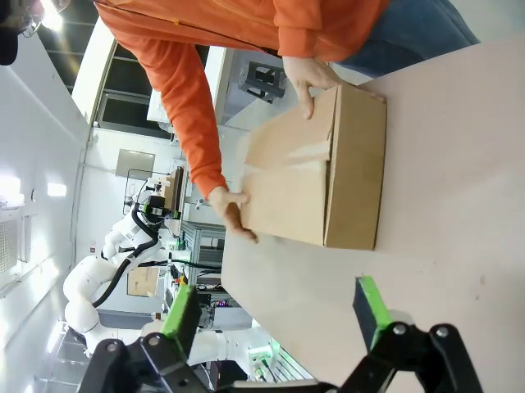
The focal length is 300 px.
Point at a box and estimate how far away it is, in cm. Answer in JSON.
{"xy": [312, 179], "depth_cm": 43.8}
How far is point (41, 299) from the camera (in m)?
3.09
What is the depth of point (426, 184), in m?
0.38
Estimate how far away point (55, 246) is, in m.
3.63
